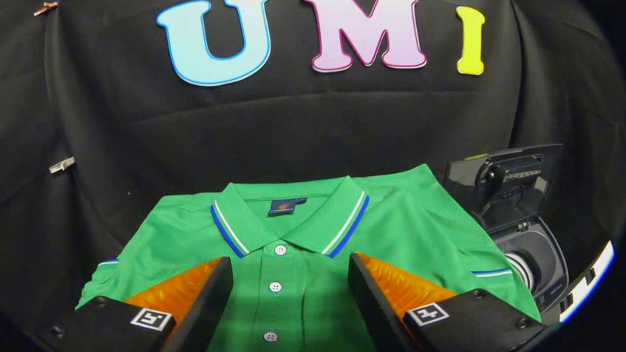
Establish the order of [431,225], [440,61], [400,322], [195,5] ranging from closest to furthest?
[400,322]
[431,225]
[195,5]
[440,61]

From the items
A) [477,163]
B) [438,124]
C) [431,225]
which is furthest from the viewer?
[438,124]

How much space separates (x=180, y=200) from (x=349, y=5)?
0.68 metres

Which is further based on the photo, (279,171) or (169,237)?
(279,171)

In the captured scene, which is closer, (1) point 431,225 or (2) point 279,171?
(1) point 431,225

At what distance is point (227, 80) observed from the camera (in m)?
0.58

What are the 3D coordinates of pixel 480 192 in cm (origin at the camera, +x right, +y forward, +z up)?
(28.9, 34.3, -3.7)

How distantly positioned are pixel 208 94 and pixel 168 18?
0.30 metres

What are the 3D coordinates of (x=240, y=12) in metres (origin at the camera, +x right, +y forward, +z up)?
(-0.178, 0.476, 0.491)

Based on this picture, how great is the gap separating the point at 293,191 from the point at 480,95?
83.9 cm

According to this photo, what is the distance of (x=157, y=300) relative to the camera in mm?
79

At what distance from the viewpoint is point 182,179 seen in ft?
2.38

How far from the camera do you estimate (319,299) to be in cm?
14.6

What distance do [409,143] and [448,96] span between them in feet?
0.77

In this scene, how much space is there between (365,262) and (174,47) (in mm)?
710

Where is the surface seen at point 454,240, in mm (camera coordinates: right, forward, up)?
(124, 178, -65)

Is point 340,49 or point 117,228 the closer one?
point 340,49

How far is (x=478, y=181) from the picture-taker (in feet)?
1.09

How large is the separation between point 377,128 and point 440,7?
0.54 meters

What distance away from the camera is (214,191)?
764 mm

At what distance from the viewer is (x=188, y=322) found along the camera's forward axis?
68mm

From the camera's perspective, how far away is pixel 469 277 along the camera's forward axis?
0.14 meters

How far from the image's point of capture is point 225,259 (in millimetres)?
141
